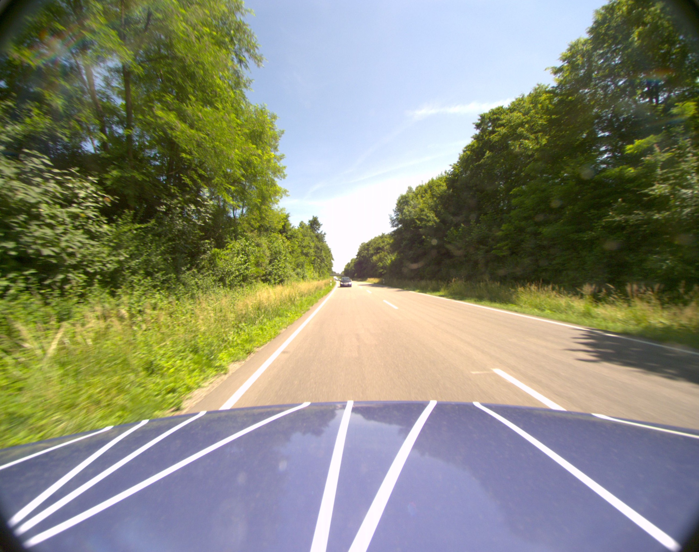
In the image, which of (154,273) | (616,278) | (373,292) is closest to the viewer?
(154,273)

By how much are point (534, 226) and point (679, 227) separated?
7.75 meters

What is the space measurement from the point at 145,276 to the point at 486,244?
23110 millimetres

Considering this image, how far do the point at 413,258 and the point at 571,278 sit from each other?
26995 mm

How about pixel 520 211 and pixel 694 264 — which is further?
pixel 520 211

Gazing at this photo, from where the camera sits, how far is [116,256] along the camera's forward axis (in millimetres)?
6393

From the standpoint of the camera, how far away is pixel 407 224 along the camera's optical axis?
36.5 m

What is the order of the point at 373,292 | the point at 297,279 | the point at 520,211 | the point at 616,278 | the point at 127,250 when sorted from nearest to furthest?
1. the point at 127,250
2. the point at 616,278
3. the point at 520,211
4. the point at 373,292
5. the point at 297,279

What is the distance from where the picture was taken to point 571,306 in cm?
859

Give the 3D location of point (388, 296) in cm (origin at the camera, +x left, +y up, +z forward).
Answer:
(-293, -139, 1933)

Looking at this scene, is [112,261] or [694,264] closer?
[112,261]

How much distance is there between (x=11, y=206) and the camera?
13.5 ft

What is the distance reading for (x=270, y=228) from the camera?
2193cm

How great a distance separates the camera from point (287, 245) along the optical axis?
23.0 metres

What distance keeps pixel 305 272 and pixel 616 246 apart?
3299 cm

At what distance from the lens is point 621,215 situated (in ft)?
33.2

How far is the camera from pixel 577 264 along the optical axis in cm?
1249

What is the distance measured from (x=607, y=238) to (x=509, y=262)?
22.5 ft

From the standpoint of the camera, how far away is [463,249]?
2466cm

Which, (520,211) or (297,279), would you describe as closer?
(520,211)

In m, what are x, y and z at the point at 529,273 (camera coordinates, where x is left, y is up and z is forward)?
(-11.33, 0.32, 15.57)

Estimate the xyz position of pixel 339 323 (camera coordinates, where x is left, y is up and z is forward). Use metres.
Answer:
(0.41, -1.60, 8.81)

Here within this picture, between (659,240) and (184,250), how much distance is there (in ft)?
59.3
